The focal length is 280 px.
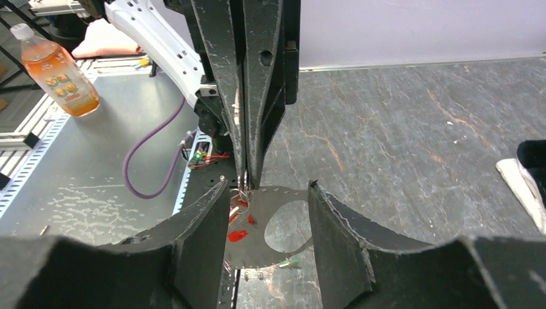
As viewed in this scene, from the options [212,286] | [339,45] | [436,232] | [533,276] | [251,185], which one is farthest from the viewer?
[339,45]

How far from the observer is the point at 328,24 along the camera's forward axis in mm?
666

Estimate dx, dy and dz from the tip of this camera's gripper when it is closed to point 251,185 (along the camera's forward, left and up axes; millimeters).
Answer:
(27, 11, -2)

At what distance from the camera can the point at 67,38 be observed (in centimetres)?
124.5

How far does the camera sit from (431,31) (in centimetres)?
66.3

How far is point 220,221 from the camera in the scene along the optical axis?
0.118 meters

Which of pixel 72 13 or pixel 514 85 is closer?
pixel 514 85

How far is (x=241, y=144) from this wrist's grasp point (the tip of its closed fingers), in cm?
3.6

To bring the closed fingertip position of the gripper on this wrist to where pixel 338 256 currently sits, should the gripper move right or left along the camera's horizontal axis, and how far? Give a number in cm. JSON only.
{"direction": "right", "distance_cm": 2.1}

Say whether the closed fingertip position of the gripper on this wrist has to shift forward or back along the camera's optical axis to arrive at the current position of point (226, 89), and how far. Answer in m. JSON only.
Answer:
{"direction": "forward", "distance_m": 0.019}

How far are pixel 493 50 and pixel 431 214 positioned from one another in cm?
53.1

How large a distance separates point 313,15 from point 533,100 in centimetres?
48.5

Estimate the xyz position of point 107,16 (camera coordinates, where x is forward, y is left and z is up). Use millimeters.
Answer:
(429, 256, 216)

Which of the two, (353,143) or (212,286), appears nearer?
(212,286)

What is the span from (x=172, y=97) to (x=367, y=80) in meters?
0.461

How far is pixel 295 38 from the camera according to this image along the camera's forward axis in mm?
196

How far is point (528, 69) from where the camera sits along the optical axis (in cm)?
59.9

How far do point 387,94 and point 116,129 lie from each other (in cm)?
60.6

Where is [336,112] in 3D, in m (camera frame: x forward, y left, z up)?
(0.586, -0.136, 0.091)

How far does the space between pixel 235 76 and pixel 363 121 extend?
44.6 cm

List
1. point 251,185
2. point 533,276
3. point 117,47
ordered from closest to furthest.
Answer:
point 533,276 → point 251,185 → point 117,47

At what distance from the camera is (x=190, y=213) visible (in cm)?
9.9

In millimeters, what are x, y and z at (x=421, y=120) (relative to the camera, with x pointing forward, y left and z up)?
(549, -297, 70)

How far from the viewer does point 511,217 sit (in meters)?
0.417

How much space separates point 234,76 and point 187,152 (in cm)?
42.2

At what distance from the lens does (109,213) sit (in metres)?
0.495
